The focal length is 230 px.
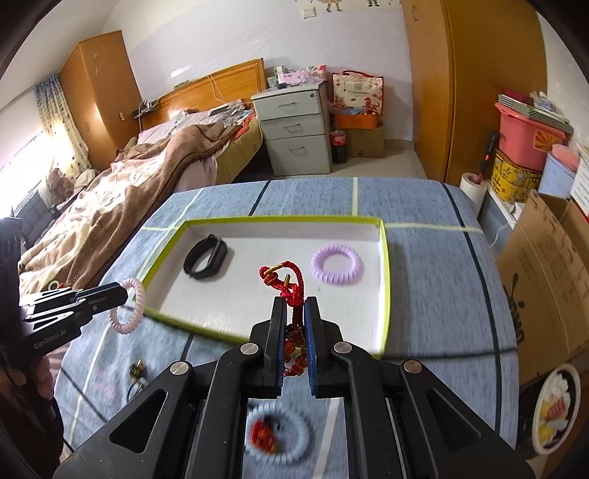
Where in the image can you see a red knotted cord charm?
(285, 282)

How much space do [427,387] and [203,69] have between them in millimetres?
2182

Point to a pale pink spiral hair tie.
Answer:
(129,308)

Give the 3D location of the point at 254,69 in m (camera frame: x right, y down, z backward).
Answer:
(-0.281, -1.284, -1.250)

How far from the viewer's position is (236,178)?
5.031 ft

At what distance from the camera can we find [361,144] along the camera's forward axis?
139.5 cm

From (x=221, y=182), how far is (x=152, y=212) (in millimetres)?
416

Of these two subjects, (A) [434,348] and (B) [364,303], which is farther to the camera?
(B) [364,303]

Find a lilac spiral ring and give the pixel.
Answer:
(336, 264)

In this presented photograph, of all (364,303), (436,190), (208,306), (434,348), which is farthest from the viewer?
(436,190)

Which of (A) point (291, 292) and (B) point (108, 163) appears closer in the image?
(A) point (291, 292)

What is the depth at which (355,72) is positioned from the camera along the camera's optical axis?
45.67 inches

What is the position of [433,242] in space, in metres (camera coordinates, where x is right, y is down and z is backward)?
(0.170, -0.006, -0.237)

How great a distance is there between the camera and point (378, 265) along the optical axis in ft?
0.761

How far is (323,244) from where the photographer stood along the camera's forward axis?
0.270m

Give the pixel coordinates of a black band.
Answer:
(206, 258)

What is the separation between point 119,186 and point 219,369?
1.300 meters

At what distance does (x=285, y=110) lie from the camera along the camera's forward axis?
3.666ft

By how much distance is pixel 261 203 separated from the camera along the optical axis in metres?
0.358

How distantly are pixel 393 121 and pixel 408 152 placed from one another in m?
0.261

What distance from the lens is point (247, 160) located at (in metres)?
1.193
